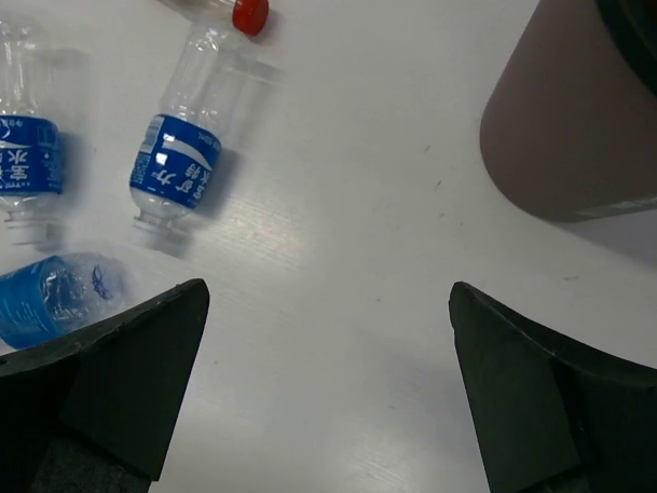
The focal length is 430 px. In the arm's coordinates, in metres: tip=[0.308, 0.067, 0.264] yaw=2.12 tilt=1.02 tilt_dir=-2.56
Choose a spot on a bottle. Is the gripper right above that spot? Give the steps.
Bottle: at (25, 158)
Spot straight below the gripper: (353, 295)
Offset right in the image ≈ -0.291 m
Offset up in the image ≈ 0.120 m
Image right, in the arm's axes = (cos(yaw), sin(yaw)) = (cos(2.12), sin(2.12)) = (-0.522, 0.853)
Image up, in the arm's axes = (-sin(yaw), cos(yaw)) = (-0.853, -0.522)
Move = offset right × image right + offset up × image up = -0.291 × (-0.522, 0.853) + 0.120 × (-0.853, -0.522) = (0.050, -0.311) m
Target = tip + move = (0.308, 0.067) + (0.050, -0.311) = (0.358, -0.244) m
Length of the move = √(0.050² + (-0.311)²) = 0.315 m
Lined up (within 0.02 m)? 0.315 ≥ 0.02, so no
